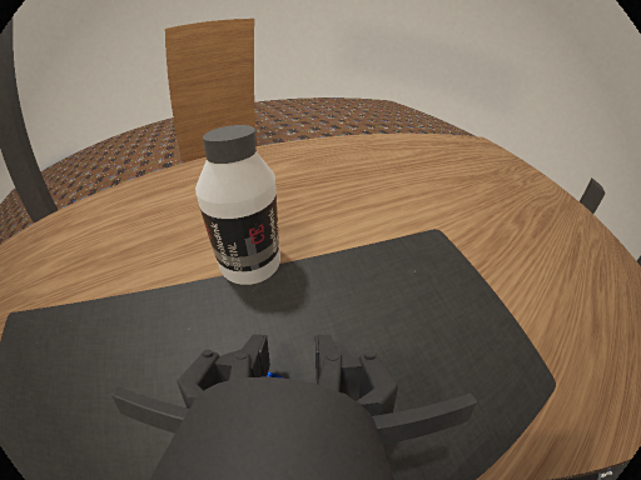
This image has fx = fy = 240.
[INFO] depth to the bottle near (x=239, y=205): 12.2 cm
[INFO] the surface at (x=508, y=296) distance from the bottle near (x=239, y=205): 23.5 cm
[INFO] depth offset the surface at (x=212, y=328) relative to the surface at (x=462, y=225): -10.4 cm
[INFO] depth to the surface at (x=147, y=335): 12.5 cm
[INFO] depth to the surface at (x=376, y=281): 17.7 cm
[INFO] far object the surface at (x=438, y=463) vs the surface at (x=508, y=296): The surface at (x=508, y=296)
